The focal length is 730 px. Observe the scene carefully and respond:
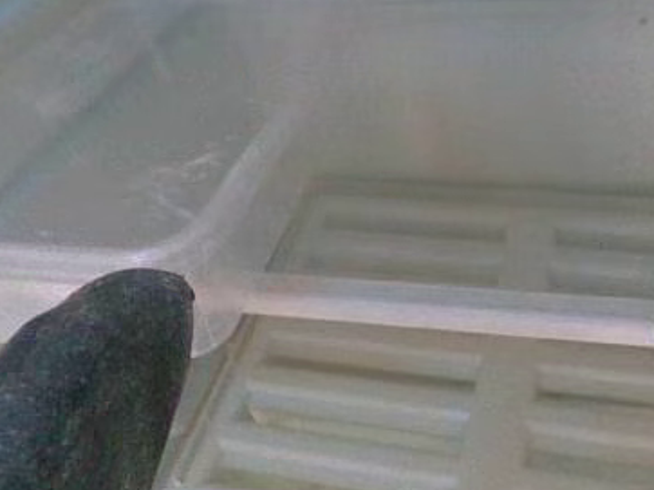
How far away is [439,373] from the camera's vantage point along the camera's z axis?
35.4cm

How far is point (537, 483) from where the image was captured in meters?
0.30

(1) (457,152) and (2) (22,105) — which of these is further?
(1) (457,152)

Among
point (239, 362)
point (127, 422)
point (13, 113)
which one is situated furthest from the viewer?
point (239, 362)

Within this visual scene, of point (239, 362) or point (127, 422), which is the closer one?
point (127, 422)

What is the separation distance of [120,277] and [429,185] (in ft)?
1.21

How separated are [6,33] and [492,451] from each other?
0.26 meters

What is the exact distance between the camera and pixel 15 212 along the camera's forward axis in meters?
0.27

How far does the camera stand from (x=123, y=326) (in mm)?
83

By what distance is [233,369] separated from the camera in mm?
382

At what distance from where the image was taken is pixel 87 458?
0.07m

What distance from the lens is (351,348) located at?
0.37 metres

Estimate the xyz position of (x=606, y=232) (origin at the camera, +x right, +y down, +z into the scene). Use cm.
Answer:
(15.1, -0.7, 38.6)

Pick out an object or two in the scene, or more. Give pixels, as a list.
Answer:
- clear tray [58, 194]

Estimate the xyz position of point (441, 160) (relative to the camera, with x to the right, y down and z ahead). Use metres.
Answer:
(0.069, -0.051, 0.438)

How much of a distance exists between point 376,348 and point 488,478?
0.287ft

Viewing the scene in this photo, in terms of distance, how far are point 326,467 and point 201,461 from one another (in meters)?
0.06

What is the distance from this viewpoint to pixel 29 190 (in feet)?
0.90
